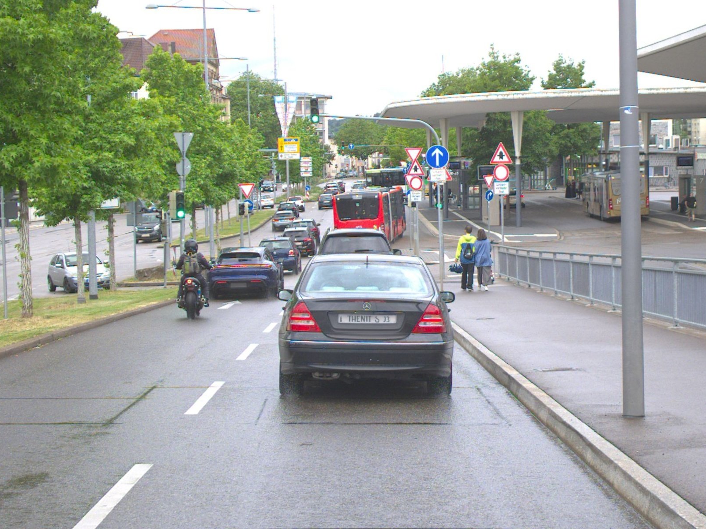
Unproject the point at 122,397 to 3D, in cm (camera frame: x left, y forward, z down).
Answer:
(224, 1472, 129)

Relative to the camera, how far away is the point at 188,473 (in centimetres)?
1013

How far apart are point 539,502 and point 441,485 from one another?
82 centimetres

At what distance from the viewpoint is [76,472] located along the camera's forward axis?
10084mm

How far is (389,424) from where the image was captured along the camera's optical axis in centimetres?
1264

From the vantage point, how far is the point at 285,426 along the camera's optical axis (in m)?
12.6

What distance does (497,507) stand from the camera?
28.5 feet

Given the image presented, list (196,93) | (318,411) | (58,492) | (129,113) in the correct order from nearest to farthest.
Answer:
(58,492) < (318,411) < (129,113) < (196,93)

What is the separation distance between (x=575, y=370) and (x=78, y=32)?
13.4m

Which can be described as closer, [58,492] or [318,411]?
[58,492]

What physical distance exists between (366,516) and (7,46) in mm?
18501

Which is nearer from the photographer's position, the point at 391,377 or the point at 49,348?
the point at 391,377

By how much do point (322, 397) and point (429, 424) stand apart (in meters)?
1.77

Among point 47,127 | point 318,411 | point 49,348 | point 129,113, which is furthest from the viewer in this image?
point 129,113

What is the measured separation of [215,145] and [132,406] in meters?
42.2

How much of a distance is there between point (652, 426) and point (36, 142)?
59.0 feet

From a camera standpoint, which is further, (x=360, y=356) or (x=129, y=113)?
(x=129, y=113)

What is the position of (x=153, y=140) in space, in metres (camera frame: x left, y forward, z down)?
(5.78, 43.89, -3.58)

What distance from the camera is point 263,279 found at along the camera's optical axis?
130 ft

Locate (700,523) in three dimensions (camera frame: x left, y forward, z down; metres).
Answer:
(-1.71, 7.41, 1.26)

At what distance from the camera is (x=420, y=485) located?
9397mm

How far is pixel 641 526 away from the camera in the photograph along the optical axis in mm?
8187

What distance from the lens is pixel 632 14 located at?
11.1 metres
